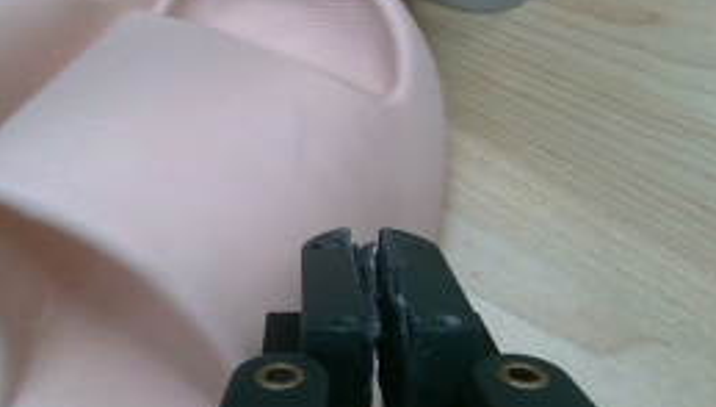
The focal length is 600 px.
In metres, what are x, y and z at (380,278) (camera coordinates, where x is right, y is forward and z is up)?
(0.003, 0.096, -0.012)

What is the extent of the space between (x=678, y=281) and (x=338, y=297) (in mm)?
123

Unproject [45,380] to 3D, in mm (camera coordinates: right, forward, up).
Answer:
(-97, 176, -55)

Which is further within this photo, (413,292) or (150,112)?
(150,112)

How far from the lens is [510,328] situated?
0.17m

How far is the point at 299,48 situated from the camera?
185 mm

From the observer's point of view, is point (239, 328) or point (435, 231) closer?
point (239, 328)

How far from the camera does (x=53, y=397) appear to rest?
0.569ft

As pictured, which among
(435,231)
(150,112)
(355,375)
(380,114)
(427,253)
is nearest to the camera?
(355,375)

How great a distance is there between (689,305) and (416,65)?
0.10 m

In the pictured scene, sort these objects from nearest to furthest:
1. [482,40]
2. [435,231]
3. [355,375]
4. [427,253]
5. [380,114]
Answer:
[355,375], [427,253], [380,114], [435,231], [482,40]

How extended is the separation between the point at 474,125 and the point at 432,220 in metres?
0.04

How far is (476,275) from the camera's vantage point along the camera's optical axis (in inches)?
6.88

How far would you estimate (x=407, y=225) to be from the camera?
164mm

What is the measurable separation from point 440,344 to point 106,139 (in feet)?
0.27

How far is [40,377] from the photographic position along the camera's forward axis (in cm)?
17.5

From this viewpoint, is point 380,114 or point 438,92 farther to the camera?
point 438,92

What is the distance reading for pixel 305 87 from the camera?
14.4 cm

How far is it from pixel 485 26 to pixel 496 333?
0.11 metres

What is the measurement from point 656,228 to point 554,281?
33 mm

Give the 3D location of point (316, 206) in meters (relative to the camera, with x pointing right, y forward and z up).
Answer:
(-0.009, 0.130, -0.001)

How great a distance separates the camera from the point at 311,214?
12.8 centimetres

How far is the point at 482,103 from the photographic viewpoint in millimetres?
201
